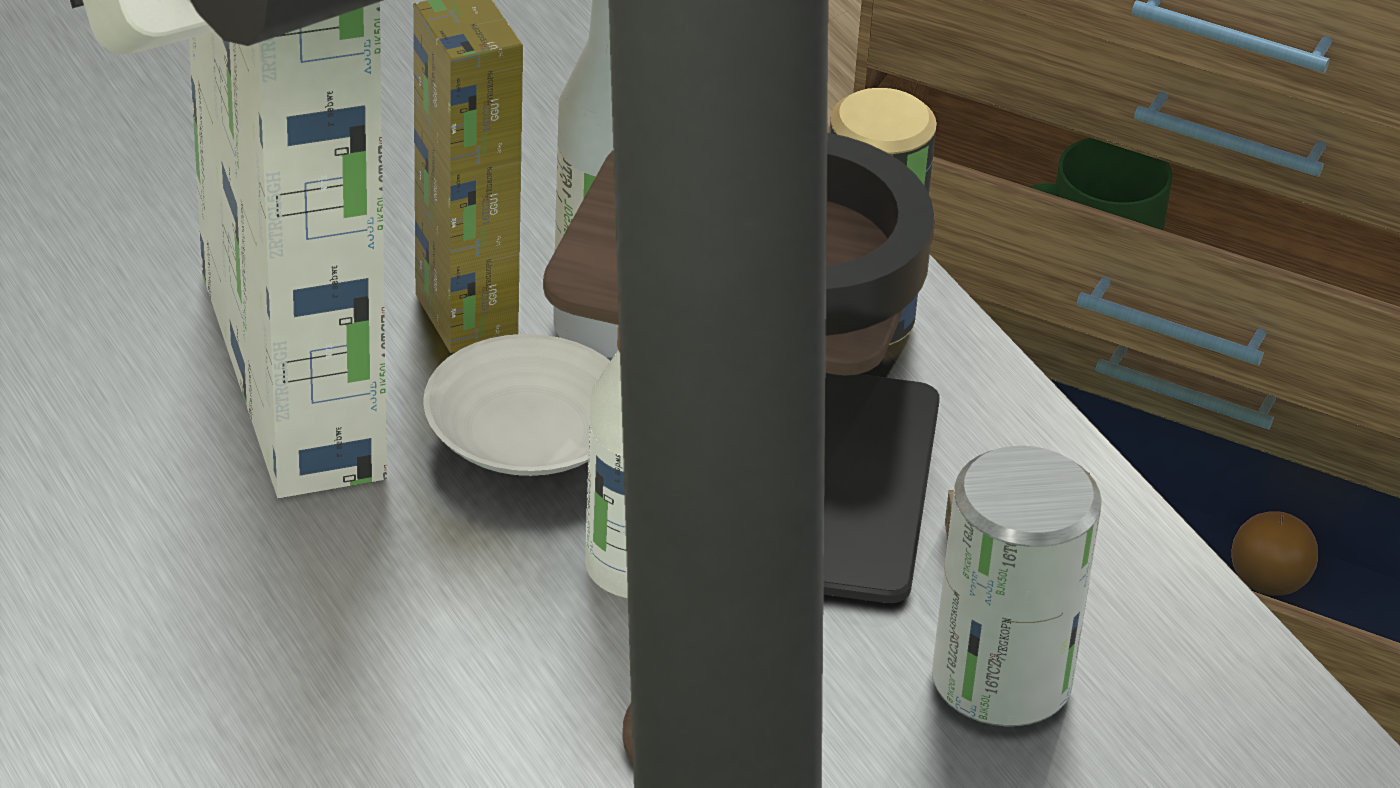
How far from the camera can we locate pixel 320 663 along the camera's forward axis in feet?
5.497

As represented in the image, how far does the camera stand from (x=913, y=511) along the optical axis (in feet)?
5.781

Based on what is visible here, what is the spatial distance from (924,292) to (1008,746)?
0.332 metres

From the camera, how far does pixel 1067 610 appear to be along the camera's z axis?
5.319 ft

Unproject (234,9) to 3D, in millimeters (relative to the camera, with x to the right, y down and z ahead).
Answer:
(-160, -132, 1235)

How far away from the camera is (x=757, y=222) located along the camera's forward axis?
111.1cm

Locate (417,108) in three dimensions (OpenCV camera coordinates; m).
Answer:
(-0.141, -0.143, 1.800)

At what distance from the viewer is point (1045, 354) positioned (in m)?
2.954

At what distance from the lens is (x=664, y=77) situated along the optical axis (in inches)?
42.65

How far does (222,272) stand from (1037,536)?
46.8cm

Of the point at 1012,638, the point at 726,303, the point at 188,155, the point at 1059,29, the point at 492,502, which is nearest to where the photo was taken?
the point at 726,303

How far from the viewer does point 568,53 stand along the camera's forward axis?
205.7 cm

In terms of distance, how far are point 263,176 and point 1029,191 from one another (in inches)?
48.08

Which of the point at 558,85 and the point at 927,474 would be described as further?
the point at 558,85

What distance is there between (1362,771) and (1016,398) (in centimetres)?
29.3

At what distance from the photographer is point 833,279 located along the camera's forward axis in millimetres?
1411

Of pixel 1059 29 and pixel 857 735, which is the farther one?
pixel 1059 29

